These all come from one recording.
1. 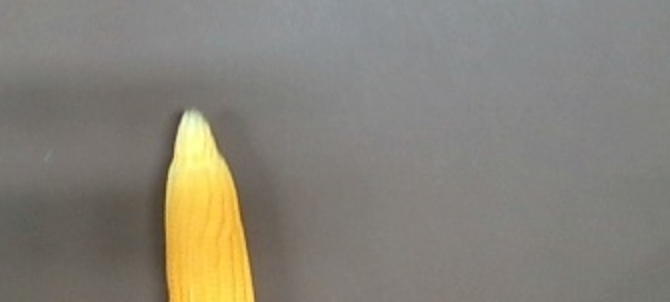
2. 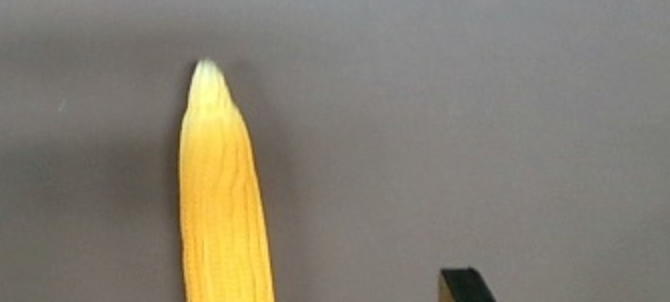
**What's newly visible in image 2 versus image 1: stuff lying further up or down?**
down

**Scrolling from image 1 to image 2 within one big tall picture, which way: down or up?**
down

